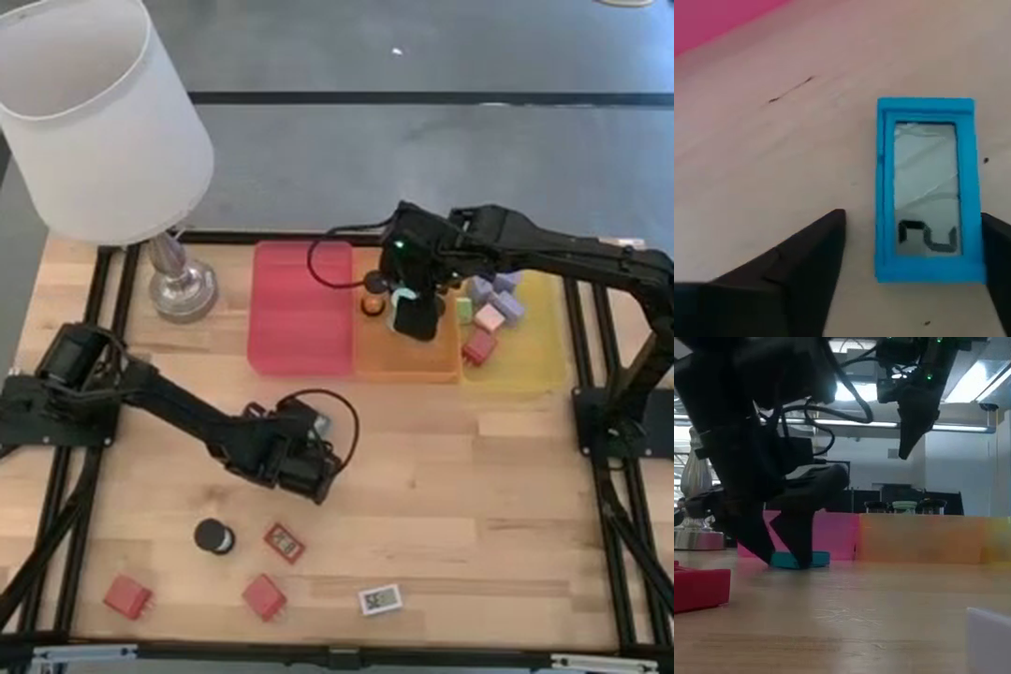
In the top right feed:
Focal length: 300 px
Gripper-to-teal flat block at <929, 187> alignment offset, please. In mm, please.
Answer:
right 5 mm, then up 18 mm
